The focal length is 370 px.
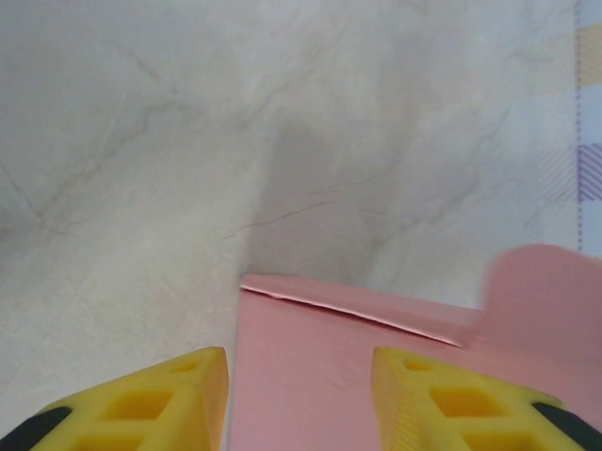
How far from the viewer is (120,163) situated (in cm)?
13.6

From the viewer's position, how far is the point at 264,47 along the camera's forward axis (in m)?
0.18

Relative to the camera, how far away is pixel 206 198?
0.16 meters

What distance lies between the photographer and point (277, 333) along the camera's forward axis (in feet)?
0.47

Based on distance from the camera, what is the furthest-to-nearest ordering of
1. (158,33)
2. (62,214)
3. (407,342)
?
(158,33) → (62,214) → (407,342)

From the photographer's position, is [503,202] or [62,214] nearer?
[62,214]

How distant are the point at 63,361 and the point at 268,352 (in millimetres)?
72

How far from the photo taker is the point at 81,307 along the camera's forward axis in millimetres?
128

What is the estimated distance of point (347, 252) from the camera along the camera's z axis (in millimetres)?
216

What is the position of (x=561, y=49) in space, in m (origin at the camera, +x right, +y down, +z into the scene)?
(0.332, -0.224, 0.474)

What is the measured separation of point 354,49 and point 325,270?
0.13 meters

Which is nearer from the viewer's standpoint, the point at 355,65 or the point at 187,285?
the point at 187,285

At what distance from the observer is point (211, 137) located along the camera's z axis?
0.523 feet

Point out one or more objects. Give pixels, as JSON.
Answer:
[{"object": "flat pink panel", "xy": [320, 368]}]

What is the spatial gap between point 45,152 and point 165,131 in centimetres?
4.2

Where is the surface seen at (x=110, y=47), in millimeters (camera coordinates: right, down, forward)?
(-69, -64, 133)

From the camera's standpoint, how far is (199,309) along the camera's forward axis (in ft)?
0.52

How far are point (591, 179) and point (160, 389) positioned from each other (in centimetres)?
66.3
